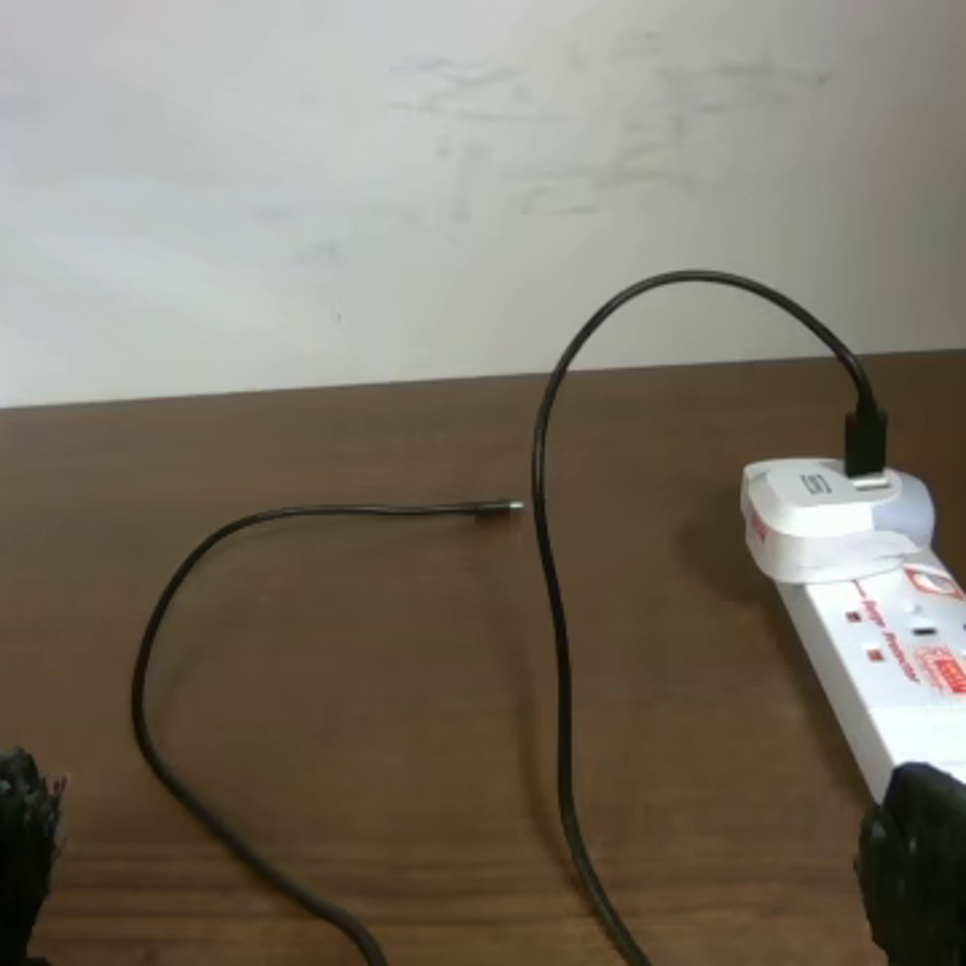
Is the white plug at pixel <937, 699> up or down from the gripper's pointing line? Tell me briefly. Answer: Shift down.
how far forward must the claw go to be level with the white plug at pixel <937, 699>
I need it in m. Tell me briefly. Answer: Roughly 0.166 m.
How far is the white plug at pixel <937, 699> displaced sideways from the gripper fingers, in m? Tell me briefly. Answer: Estimate: 0.158 m right.
